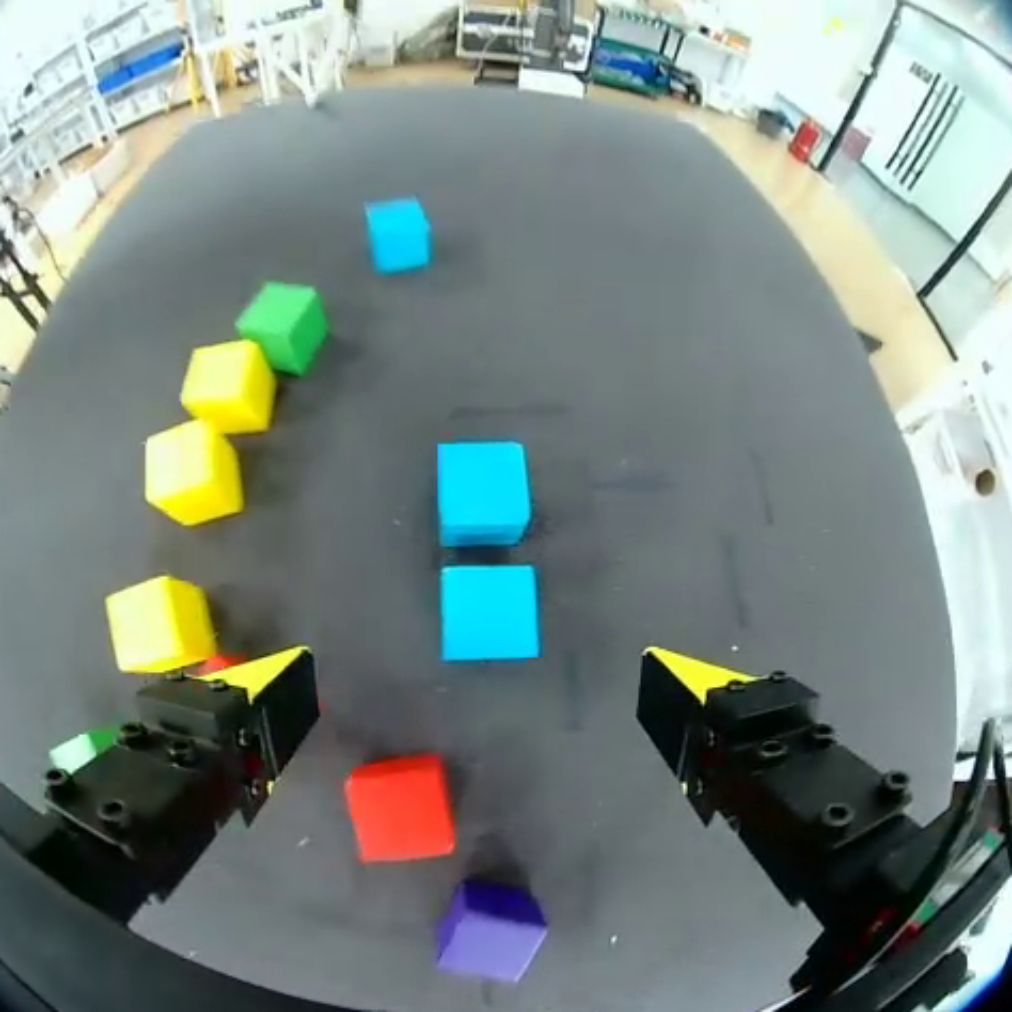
Would you mind estimating how wide the blue cube at <489, 613> is? (Unit: millimeters) No need to be exact. Leave out the unit.
30
Depth-wise, which is further back, the blue cube at <489, 613> or the bench at <694, 321>?
bench
For this image, determine the depth of the red cube at <402, 810>. (Unit: millimeters) No need to be exact. Leave out the unit.
113
